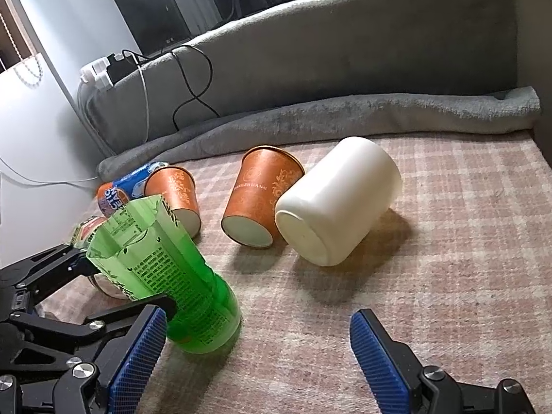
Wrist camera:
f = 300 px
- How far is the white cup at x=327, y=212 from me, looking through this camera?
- Its depth is about 204 mm.
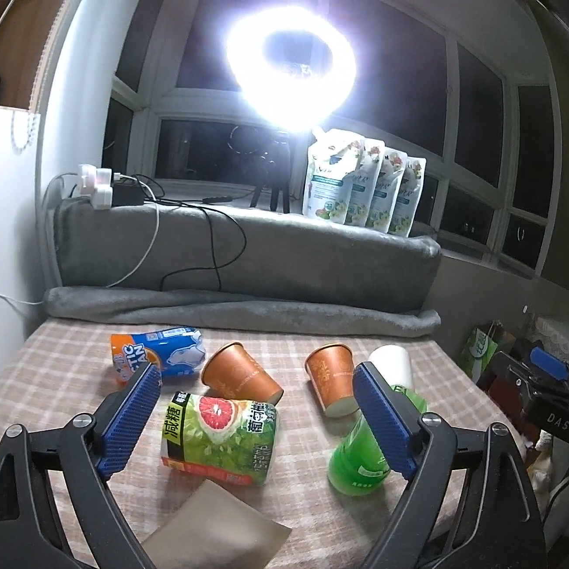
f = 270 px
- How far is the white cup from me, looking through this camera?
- Its depth is about 335 mm.
